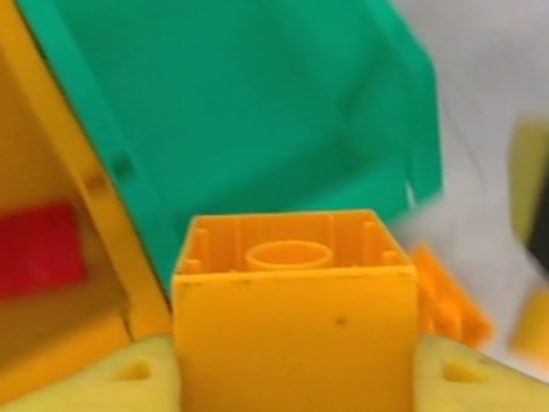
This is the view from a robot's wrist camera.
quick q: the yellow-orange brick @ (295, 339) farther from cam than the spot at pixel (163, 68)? no
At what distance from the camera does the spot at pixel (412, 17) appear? about 335 mm
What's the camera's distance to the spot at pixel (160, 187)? about 293 mm
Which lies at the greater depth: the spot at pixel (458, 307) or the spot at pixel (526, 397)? the spot at pixel (458, 307)
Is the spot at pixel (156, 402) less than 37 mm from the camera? no
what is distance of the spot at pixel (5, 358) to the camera about 270 mm
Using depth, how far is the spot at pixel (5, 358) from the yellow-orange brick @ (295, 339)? about 217 mm
